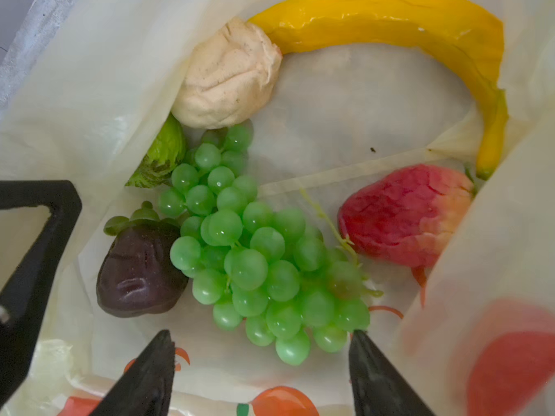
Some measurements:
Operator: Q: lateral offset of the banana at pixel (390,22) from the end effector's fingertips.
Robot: It's 3.0 in to the right.
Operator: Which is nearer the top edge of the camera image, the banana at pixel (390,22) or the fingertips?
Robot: The banana at pixel (390,22) is closer to the top edge than the fingertips.
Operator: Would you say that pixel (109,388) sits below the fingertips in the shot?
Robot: Yes.
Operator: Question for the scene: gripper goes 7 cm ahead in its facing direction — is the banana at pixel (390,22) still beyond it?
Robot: yes
